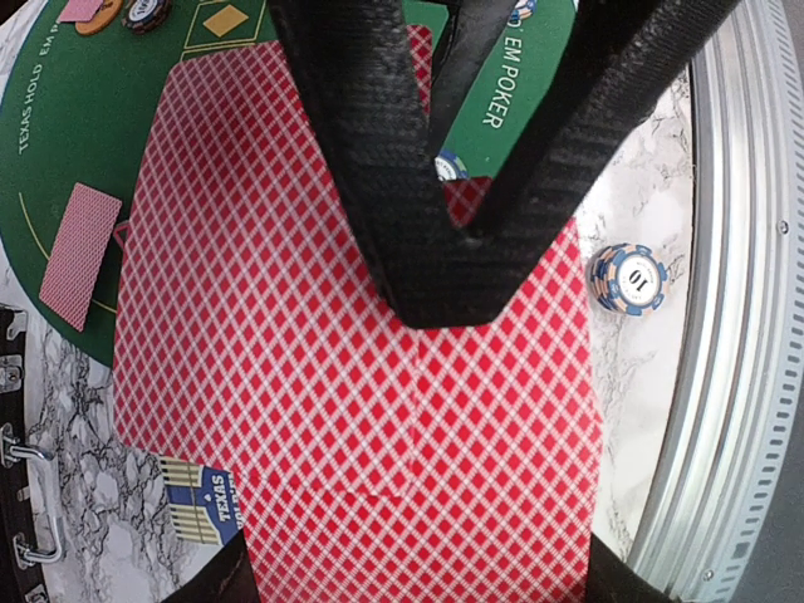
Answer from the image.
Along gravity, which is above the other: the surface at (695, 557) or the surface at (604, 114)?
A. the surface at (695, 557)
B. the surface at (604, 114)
B.

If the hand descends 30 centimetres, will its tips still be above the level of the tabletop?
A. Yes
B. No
B.

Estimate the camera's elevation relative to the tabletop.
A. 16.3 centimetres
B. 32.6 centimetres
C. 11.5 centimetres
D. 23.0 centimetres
D.

